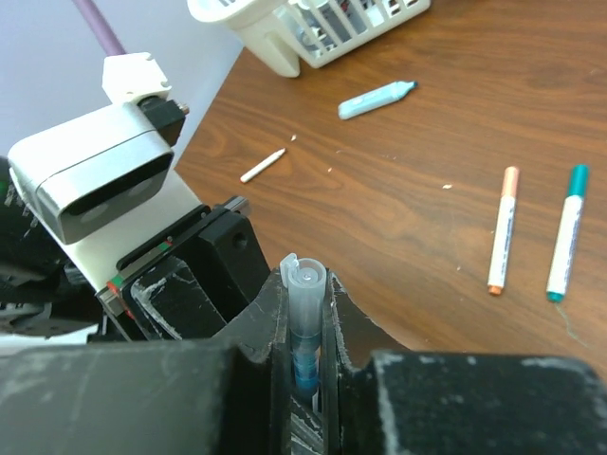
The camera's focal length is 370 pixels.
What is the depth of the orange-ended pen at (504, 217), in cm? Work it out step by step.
Real span ~ 12.4 cm
Endpoints: (494, 295), (512, 166)
Apparent span = sqrt((512 - 494)**2 + (295 - 166)**2) = 130 px
Depth = focal length * real span / apparent span = 370 * 12.4 / 130 = 35.3 cm
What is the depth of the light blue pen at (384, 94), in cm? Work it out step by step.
Real span ~ 10.2 cm
Endpoints: (337, 113), (416, 83)
Apparent span = sqrt((416 - 337)**2 + (113 - 83)**2) = 85 px
Depth = focal length * real span / apparent span = 370 * 10.2 / 85 = 44.4 cm
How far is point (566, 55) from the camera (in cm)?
36.6
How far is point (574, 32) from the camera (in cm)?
36.8
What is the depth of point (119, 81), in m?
0.139
